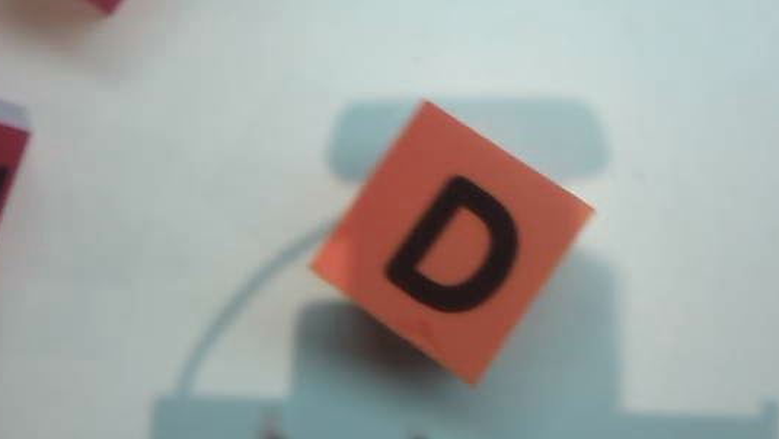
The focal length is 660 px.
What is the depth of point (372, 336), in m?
0.211
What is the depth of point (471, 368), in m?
0.157
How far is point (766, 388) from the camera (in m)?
0.197
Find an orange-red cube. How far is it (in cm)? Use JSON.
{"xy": [453, 238], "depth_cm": 16.1}
